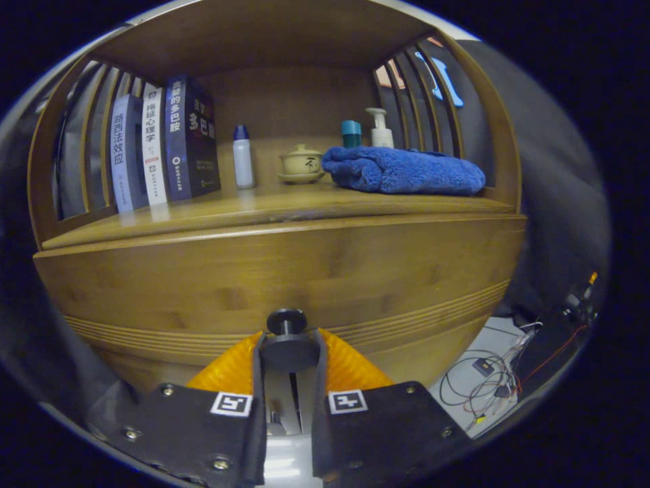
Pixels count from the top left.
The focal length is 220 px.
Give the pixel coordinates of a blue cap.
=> 241,133
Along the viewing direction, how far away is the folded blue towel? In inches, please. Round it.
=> 7
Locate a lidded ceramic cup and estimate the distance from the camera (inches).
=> 301,165, 14 inches
